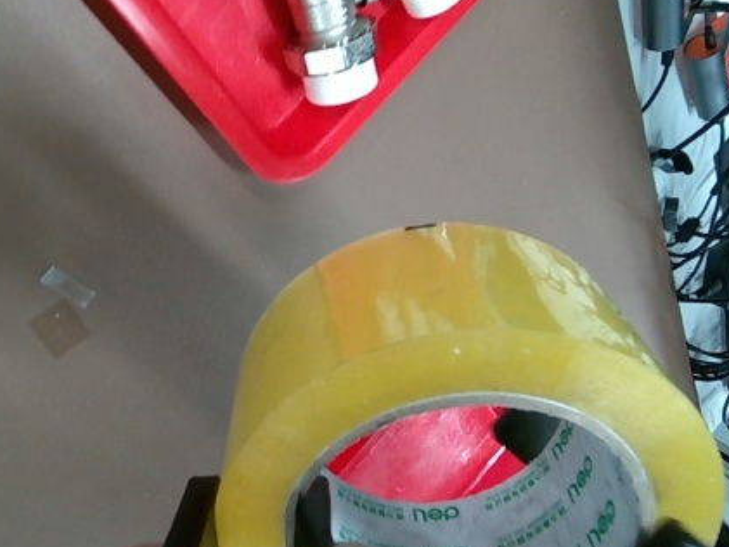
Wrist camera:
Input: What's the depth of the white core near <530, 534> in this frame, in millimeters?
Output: Roughly 189 millimeters
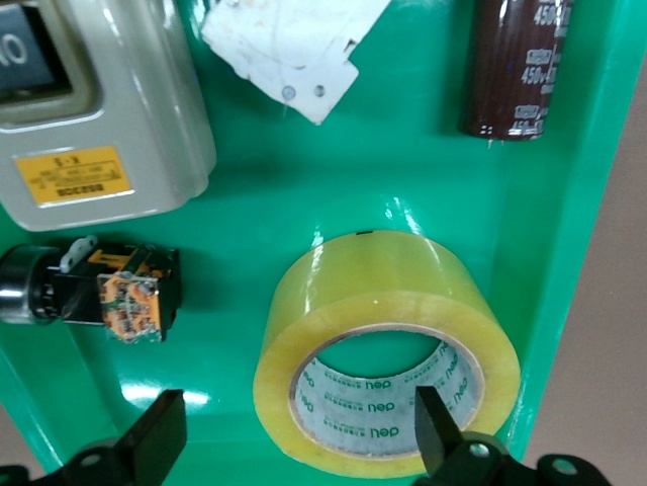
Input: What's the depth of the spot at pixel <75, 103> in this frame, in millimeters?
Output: Roughly 103 millimeters
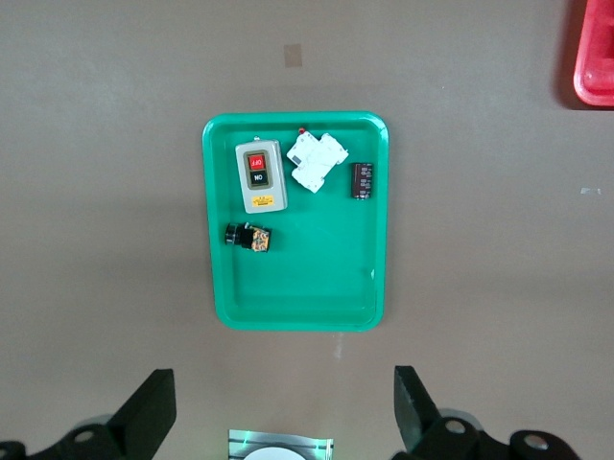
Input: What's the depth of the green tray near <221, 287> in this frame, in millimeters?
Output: Roughly 578 millimeters
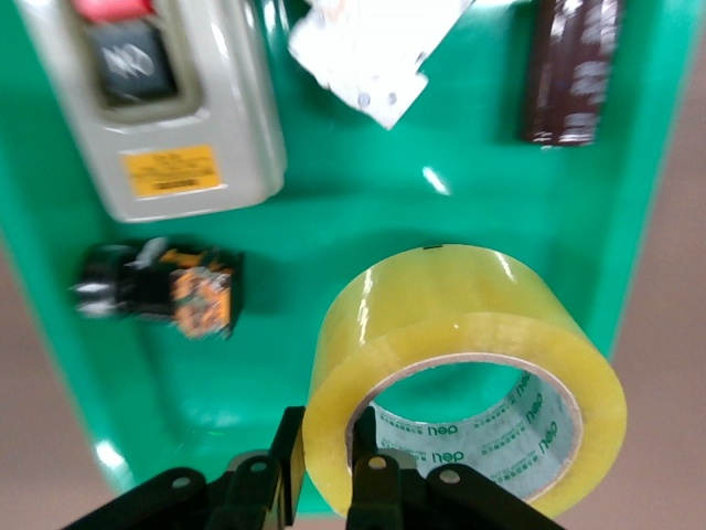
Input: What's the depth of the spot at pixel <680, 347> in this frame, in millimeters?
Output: Roughly 233 millimeters
